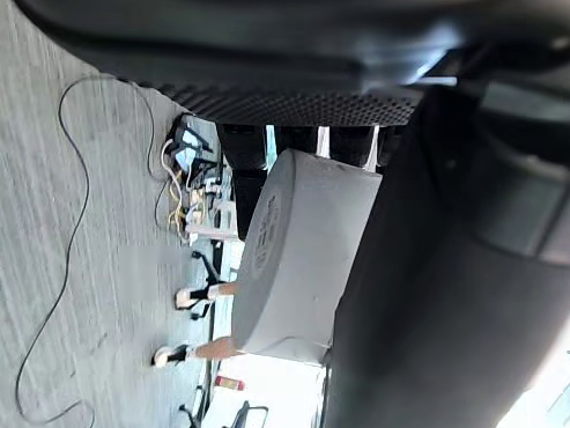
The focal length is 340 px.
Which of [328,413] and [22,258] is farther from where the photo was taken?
[22,258]

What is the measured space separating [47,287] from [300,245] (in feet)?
4.465

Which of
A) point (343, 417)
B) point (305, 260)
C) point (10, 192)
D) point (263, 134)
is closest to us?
point (343, 417)

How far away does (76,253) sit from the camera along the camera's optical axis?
4.218ft

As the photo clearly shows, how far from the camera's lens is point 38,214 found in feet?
3.585

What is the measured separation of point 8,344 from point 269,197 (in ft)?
4.310

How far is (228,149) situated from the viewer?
0.131 m

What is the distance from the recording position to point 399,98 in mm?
70

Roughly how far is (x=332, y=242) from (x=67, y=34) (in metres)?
0.064

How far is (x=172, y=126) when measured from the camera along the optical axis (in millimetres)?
1725

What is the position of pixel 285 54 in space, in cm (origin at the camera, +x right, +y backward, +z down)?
(0.0, -4.5, -2.0)

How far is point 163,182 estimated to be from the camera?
174.7cm

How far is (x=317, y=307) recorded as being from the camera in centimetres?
8.5

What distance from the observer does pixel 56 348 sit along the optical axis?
1.277 m

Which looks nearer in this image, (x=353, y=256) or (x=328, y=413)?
(x=328, y=413)

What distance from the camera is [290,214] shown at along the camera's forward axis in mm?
90

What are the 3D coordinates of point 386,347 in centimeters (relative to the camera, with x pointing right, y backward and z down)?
(1.5, -5.1, 2.0)

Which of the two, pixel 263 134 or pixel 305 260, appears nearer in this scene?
pixel 305 260

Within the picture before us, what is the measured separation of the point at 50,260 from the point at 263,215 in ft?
4.265

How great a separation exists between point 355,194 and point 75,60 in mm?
1284

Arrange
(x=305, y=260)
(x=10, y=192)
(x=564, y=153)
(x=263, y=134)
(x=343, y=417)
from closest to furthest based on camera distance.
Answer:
(x=564, y=153)
(x=343, y=417)
(x=305, y=260)
(x=263, y=134)
(x=10, y=192)

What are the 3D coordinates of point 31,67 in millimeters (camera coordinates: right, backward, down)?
(-658, -977, -381)
